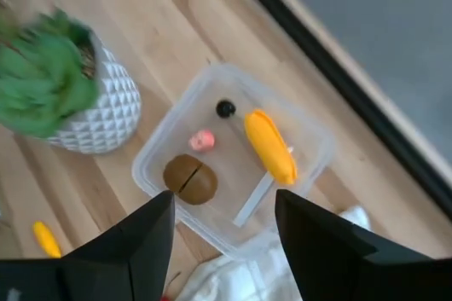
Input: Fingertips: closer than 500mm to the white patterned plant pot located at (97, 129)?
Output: yes
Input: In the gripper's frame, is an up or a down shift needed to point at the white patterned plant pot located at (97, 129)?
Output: down
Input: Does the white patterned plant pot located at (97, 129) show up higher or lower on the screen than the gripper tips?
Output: higher
